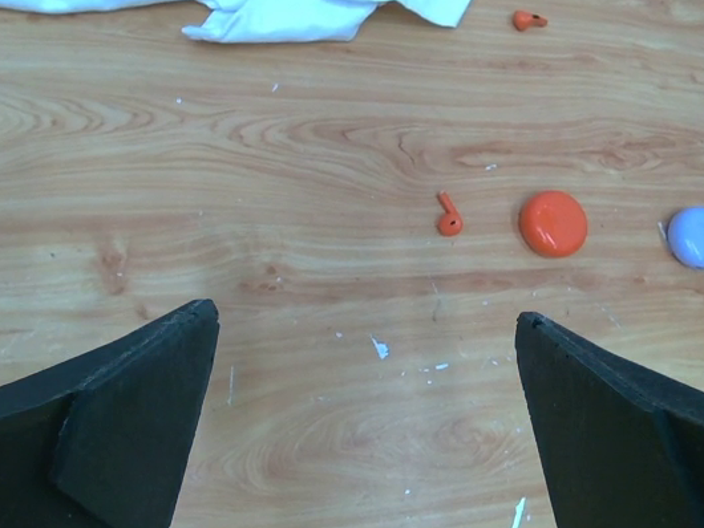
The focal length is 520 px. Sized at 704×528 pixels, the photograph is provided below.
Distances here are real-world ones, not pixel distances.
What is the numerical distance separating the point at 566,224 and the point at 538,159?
0.206 ft

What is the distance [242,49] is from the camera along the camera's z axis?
1.174ft

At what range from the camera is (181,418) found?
12.5cm

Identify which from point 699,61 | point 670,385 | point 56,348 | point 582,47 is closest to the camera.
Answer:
point 670,385

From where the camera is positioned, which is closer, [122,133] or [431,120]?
[122,133]

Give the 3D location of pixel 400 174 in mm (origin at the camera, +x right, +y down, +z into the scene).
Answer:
(34, -63, 362)

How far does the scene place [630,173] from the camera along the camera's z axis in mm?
410

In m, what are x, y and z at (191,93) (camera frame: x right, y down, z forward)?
(-0.105, -0.113, 0.342)

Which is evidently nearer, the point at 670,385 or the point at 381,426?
the point at 670,385

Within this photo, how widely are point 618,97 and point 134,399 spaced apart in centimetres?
45.2

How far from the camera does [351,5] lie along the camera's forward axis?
35.5cm

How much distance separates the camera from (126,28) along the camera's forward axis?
0.342 m

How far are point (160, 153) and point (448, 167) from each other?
195 mm

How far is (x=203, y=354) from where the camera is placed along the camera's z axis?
0.141 m

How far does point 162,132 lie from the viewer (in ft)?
1.087

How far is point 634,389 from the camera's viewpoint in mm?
88

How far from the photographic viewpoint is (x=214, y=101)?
0.344m

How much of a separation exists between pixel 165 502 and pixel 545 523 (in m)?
0.288

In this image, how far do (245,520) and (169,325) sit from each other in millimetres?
210

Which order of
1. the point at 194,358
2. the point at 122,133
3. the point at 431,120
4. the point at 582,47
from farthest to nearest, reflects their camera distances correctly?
1. the point at 582,47
2. the point at 431,120
3. the point at 122,133
4. the point at 194,358

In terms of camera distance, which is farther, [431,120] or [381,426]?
[431,120]

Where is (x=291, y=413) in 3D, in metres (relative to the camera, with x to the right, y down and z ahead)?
(-0.035, 0.088, 0.308)

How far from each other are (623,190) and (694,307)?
0.345 ft
